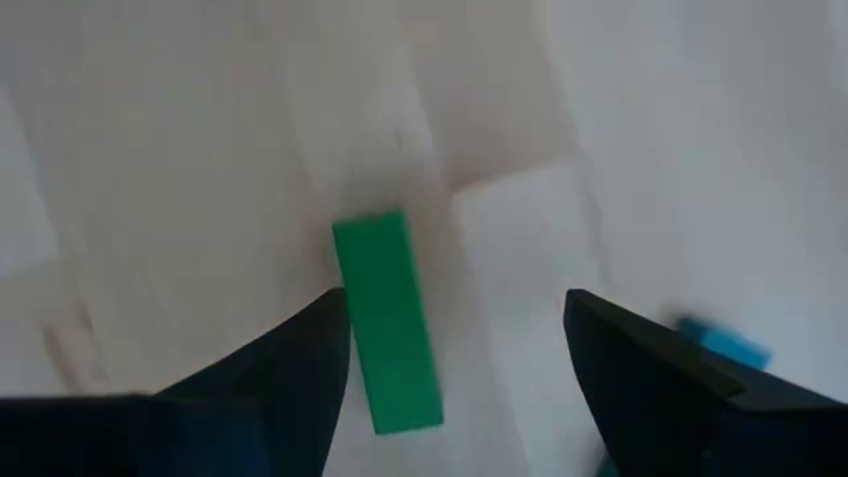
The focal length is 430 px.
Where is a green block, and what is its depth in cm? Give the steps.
Location: (372, 240)
Edge pixels: (367, 217), (410, 429)
Size in pixels = sqrt((410 - 367)^2 + (429 - 217)^2) = 216 px
Real size ≈ 7.1 cm
Depth = focal length * real size / size in pixels = 430 * 7.1 / 216 = 14.1 cm
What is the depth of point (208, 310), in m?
0.16
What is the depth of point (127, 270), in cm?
15.7
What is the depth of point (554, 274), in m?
0.15
